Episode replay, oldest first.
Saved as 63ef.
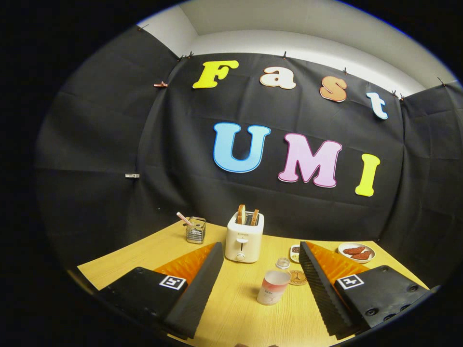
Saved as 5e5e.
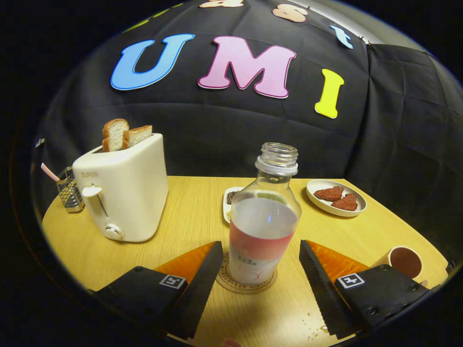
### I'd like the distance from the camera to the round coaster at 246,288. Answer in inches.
5.7

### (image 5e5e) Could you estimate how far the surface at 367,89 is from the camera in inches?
23.4

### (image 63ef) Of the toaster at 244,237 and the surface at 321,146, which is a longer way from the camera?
surface at 321,146

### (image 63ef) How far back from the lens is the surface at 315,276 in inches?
2.8

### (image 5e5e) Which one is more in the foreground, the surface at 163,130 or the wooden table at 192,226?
wooden table at 192,226

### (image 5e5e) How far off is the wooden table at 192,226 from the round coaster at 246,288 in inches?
6.2

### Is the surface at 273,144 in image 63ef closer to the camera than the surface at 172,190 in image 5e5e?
no

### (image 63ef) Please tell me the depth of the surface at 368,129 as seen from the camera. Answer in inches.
28.5

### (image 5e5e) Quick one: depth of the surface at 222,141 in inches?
21.4

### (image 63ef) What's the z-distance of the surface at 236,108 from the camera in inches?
33.6

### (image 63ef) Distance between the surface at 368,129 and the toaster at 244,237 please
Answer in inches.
42.2

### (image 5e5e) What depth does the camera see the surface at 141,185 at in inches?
7.7

